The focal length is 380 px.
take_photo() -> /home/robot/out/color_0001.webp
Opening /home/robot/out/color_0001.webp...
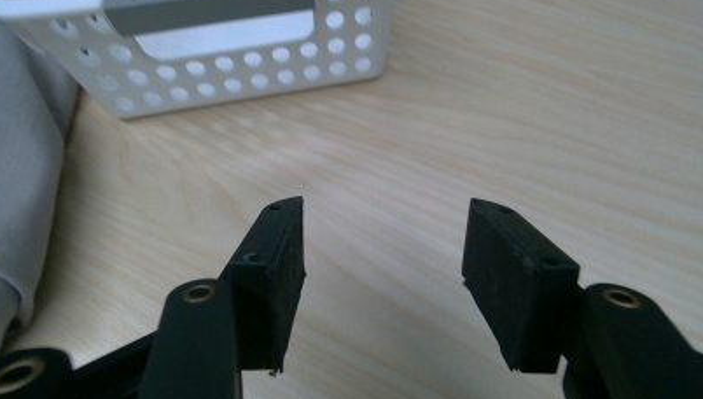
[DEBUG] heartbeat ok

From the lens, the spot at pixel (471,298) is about 16 cm away.
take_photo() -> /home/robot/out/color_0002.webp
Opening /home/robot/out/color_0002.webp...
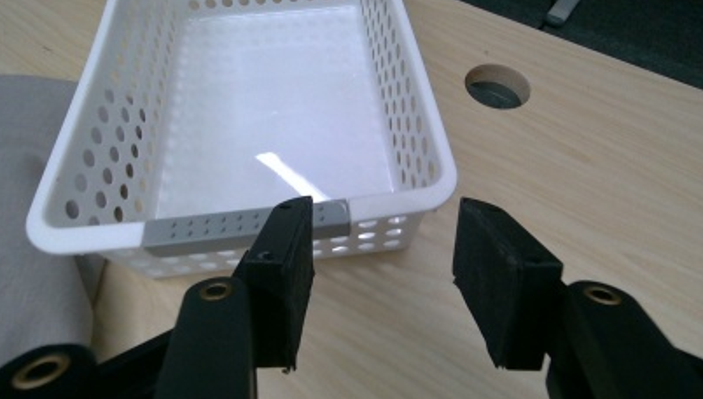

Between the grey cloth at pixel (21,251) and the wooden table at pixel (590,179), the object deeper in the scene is the wooden table.
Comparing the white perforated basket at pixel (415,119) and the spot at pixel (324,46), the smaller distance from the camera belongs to the white perforated basket at pixel (415,119).
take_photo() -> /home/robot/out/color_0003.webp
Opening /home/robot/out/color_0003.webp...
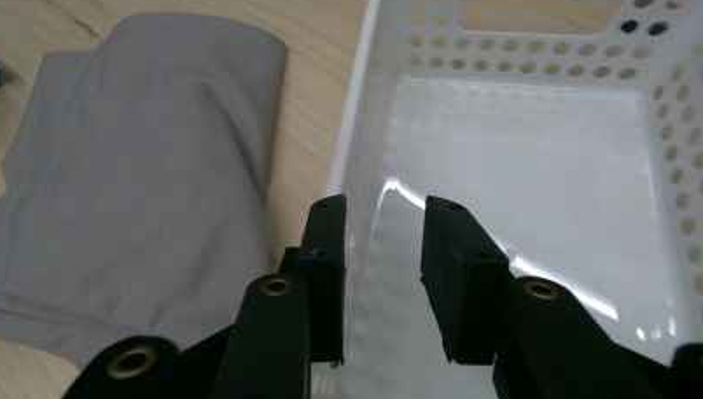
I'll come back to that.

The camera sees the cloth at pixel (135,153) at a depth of 20 cm.
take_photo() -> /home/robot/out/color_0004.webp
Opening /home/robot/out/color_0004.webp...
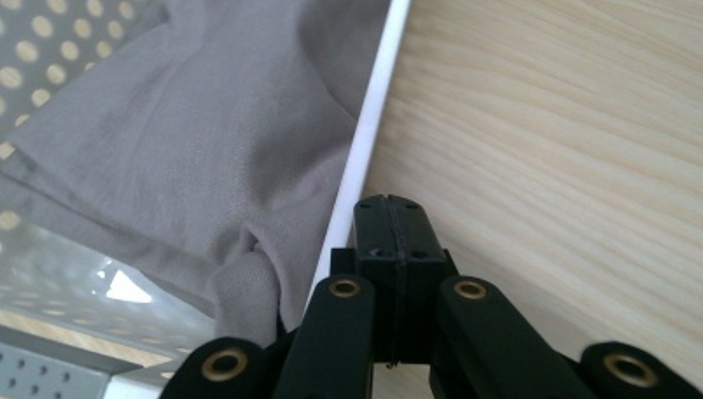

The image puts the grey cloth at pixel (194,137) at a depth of 18 cm.
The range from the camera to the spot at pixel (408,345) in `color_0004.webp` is 8 cm.
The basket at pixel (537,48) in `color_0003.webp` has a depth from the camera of 22 cm.
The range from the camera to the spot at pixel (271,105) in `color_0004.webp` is 18 cm.
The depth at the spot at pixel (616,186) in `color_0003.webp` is 21 cm.
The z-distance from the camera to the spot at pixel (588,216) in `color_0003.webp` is 20 cm.
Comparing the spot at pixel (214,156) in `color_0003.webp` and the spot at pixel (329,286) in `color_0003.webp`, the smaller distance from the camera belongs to the spot at pixel (329,286) in `color_0003.webp`.
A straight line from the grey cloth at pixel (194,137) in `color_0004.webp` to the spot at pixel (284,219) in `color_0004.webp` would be 6 cm long.
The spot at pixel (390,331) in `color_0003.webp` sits 19 cm from the camera.
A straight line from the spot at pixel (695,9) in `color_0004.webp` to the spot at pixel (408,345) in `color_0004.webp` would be 24 cm long.
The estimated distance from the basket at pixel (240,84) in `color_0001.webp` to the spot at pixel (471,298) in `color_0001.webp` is 16 cm.
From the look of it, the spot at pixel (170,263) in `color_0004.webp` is 17 cm from the camera.
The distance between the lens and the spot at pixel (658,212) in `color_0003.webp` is 20 cm.
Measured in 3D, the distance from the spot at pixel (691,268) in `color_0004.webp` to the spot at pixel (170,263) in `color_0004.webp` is 22 cm.
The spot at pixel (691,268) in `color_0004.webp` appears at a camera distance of 16 cm.
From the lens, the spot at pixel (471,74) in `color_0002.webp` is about 31 cm away.
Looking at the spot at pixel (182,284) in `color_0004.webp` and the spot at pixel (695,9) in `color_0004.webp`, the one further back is the spot at pixel (695,9) in `color_0004.webp`.
